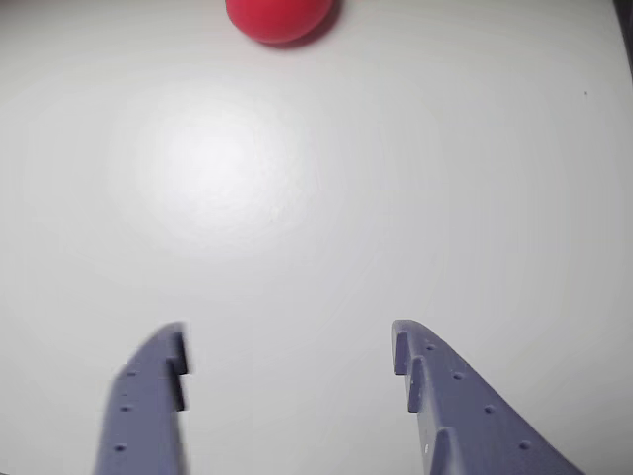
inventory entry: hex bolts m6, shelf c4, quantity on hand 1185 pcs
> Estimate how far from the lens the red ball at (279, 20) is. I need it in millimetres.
Approx. 251 millimetres
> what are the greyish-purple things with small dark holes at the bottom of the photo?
gripper fingers
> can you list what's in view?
a round red object, a white surface and two gripper fingers
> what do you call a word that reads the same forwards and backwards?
a word that reads the same both ways is called a palindrome.
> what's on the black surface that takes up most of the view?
the surface filling most of the view is actually white, not black, and there's a round red object on it.
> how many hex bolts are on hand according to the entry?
1185 pcs
